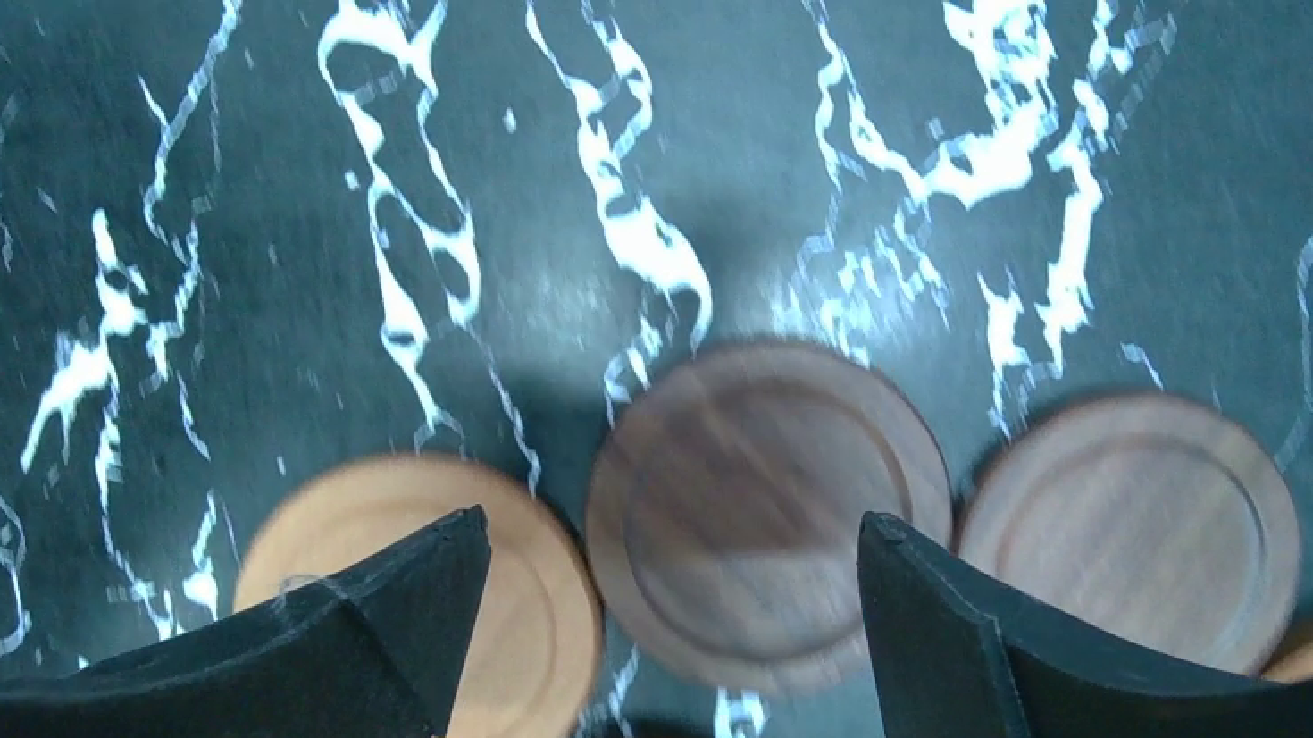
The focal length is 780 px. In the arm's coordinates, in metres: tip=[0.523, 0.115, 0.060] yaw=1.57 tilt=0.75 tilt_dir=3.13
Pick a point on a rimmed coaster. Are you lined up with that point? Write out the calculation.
Rimmed coaster: pixel (770, 445)
Spot straight below the gripper: (672, 488)
Gap right in the image ≈ 0.024 m
Gap up in the image ≈ 0.010 m
Image right, in the arm's axes = (cos(yaw), sin(yaw)) = (cos(1.57), sin(1.57)) = (0.001, 1.000)
Image up, in the arm's axes = (-sin(yaw), cos(yaw)) = (-1.000, 0.001)
Move = gap right × image right + gap up × image up = 0.024 × (0.001, 1.000) + 0.010 × (-1.000, 0.001) = (-0.010, 0.024) m
New position = tip + move = (0.523, 0.115) + (-0.010, 0.024) = (0.513, 0.139) m
Distance to move = √((-0.010)² + 0.024²) = 0.026 m
Lined up (within 0.02 m)? 0.026 ≥ 0.02, so no
